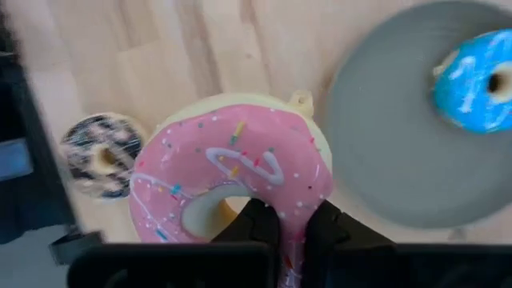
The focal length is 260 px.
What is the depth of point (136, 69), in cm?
25.0
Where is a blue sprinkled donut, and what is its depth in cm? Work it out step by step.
Pixel: (474, 72)
Edge pixels: (472, 39), (472, 130)
Size in pixels = 130 − 39 = 91 px
Real size ≈ 7.7 cm
Distance = focal length × real size ÷ size in pixels = 260 × 7.7 ÷ 91 = 22.0 cm
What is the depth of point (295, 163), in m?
0.077
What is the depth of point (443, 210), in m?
0.236
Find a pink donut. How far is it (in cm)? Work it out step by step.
Pixel: (242, 145)
Edge pixels: (142, 152), (315, 208)
Size in pixels = √((315 − 142)² + (208 − 152)²) = 182 px
Real size ≈ 6.0 cm
Distance = focal length × real size ÷ size in pixels = 260 × 6.0 ÷ 182 = 8.6 cm
